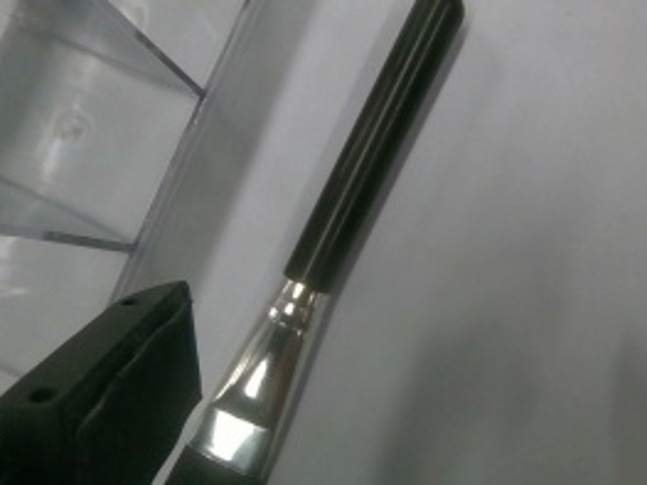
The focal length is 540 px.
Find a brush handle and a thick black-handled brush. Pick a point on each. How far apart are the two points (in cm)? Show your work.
Brush handle: pixel (419, 45), depth ≈ 11.8 cm
Thick black-handled brush: pixel (220, 471), depth ≈ 12.1 cm
Difference across the image ≈ 10.6 cm
Depth difference = 12.1 - 11.8 = 0.3 cm
Distance = sqrt(difference across the image^2 + depth difference^2) = sqrt(10.6^2 + 0.3^2) = 10.6 cm
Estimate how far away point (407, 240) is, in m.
0.127
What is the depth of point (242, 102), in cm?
13.1
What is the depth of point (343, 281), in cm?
12.7
